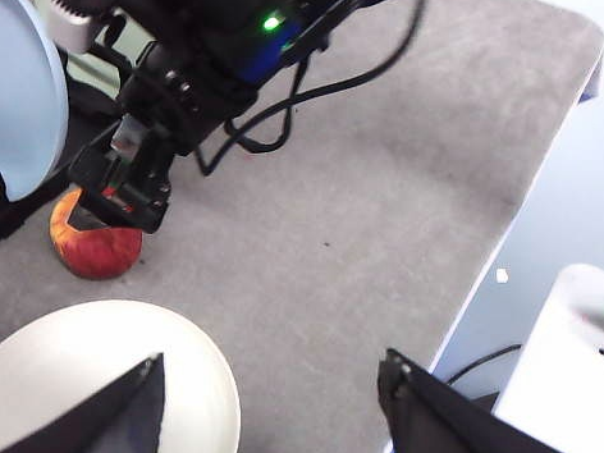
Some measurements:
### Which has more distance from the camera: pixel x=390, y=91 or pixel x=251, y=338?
pixel x=390, y=91

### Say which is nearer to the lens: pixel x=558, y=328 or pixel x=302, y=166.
pixel x=558, y=328

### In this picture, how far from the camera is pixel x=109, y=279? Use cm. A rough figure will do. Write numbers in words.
forty-nine centimetres

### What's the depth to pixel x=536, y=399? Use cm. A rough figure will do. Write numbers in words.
forty-three centimetres

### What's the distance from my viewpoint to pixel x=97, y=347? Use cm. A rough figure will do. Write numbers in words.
forty-four centimetres

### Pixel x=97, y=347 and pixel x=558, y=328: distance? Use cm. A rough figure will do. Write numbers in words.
thirty-six centimetres

